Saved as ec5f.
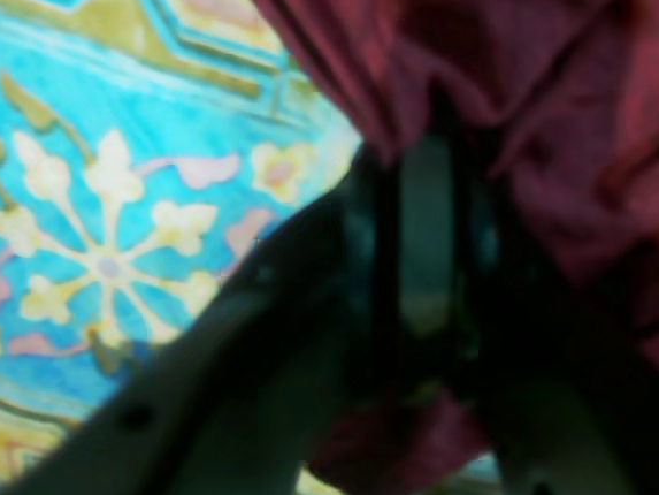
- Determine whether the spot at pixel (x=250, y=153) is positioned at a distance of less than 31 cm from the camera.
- Yes.
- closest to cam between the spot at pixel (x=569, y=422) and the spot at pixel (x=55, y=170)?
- The spot at pixel (x=569, y=422).
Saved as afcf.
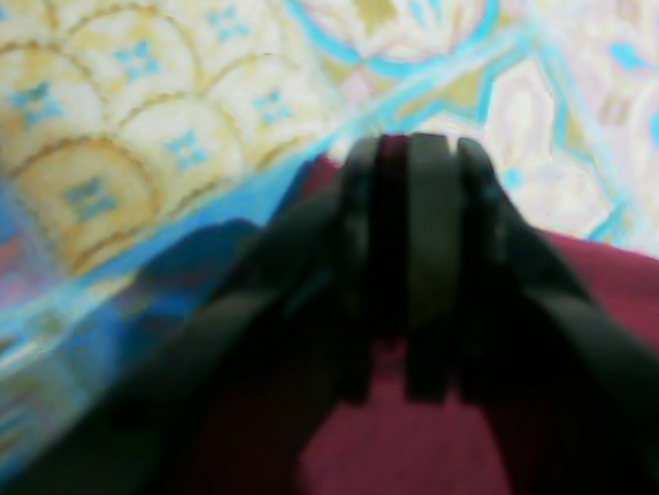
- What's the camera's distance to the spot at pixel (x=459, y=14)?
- 21.2 cm.
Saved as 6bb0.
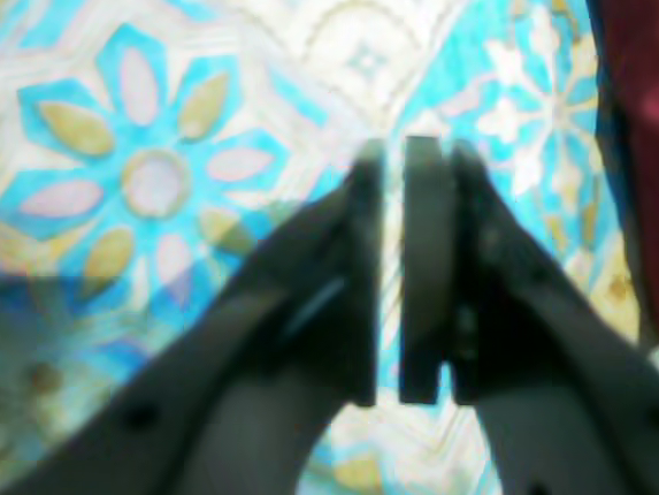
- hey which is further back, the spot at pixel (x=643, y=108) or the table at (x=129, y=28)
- The spot at pixel (x=643, y=108).
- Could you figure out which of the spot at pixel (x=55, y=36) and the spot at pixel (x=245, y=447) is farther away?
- The spot at pixel (x=55, y=36).
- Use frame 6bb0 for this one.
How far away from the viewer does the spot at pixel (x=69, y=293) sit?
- 15.8 cm.
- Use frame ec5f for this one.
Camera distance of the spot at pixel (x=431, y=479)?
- 13.2 cm.
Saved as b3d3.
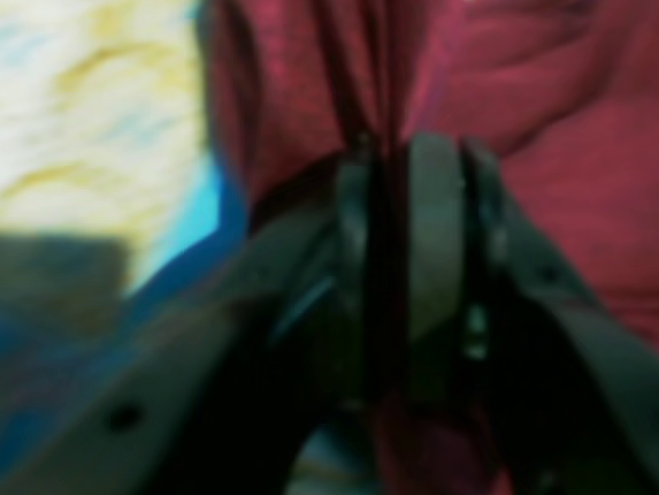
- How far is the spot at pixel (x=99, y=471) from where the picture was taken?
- 6.0 cm.
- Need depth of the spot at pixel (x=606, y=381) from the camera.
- 6.3 cm.
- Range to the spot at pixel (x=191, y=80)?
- 14.3 cm.
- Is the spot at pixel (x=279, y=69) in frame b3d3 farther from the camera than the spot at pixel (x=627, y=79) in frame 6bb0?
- No.
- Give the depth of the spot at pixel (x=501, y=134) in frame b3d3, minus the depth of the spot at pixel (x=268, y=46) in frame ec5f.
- 4.4 cm.
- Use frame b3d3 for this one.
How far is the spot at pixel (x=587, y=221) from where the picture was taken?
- 17.2 cm.
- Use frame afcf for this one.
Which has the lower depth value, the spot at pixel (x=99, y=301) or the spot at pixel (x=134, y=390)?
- The spot at pixel (x=134, y=390).
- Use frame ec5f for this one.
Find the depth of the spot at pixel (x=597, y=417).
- 6.0 cm.
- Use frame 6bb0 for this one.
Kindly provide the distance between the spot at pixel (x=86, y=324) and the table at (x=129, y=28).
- 7.2 cm.
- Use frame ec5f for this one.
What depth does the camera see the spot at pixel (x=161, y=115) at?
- 13.0 cm.
